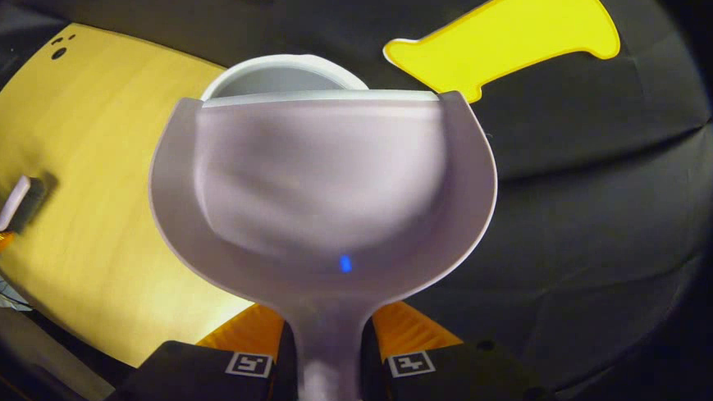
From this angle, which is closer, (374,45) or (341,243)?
(341,243)

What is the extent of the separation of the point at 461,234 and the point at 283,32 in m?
0.34

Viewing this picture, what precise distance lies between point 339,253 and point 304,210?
0.125 feet

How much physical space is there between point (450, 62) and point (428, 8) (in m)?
0.08

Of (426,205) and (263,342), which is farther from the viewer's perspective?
(426,205)

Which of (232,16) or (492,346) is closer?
(492,346)

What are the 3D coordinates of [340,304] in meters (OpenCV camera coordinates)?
(-0.006, 0.057, 0.117)

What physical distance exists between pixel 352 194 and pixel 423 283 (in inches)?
3.08

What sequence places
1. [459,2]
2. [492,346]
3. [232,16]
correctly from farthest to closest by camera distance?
[232,16] > [459,2] > [492,346]

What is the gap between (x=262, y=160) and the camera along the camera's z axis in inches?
6.41

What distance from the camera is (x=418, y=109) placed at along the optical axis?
17.1cm

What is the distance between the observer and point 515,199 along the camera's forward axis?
18.06 inches

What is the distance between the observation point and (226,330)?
0.09 m

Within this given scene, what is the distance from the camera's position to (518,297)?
17.65 inches

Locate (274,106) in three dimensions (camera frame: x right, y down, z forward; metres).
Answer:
(-0.055, -0.072, 0.160)

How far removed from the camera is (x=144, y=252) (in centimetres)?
33.6

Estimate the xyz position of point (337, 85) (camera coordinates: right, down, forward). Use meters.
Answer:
(-0.021, -0.163, 0.301)

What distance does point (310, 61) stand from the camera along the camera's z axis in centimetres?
27.7

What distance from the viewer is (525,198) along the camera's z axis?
43.9cm

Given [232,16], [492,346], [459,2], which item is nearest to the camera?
[492,346]

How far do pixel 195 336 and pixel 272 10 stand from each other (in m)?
0.59

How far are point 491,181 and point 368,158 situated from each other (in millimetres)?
80

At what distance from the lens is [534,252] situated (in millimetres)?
425
